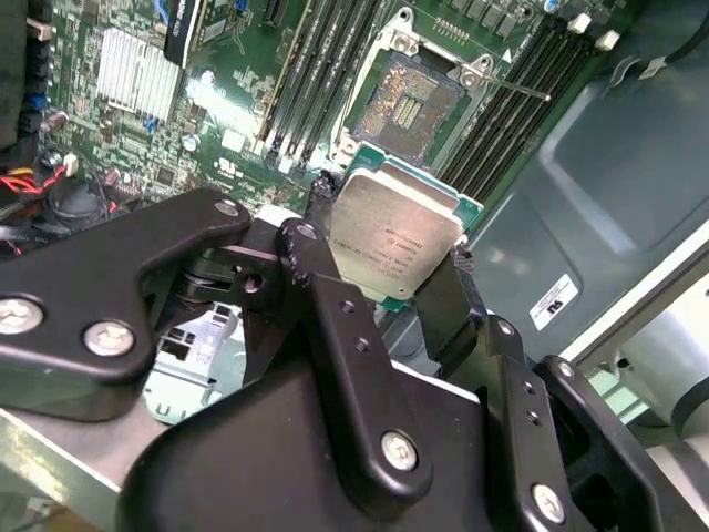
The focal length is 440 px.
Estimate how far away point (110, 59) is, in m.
0.26
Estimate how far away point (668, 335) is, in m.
0.35
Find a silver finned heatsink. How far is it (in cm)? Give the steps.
Location: (139, 80)
Edge pixels: (101, 64), (176, 84)
Apparent size = sqrt((176 - 101)^2 + (84 - 64)^2) = 78 px
Physical size ≈ 4.4 cm
Depth = focal length * physical size / apparent size = 440 * 4.4 / 78 = 24.8 cm
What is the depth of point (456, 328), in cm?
13.1
